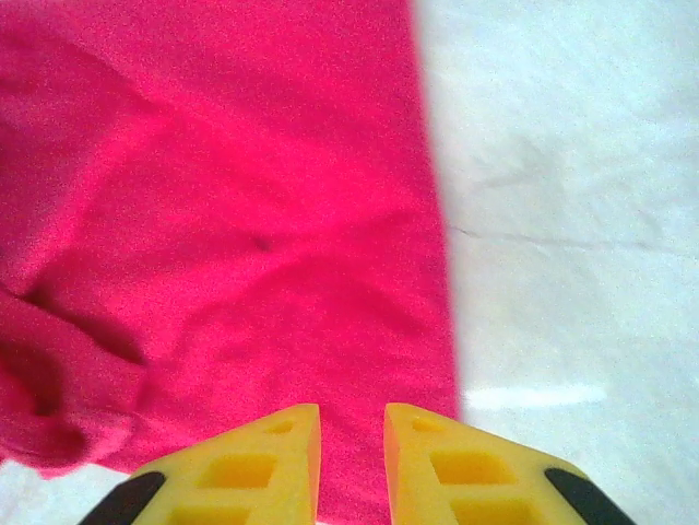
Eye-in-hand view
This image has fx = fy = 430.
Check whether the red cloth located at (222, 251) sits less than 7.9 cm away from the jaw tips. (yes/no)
no
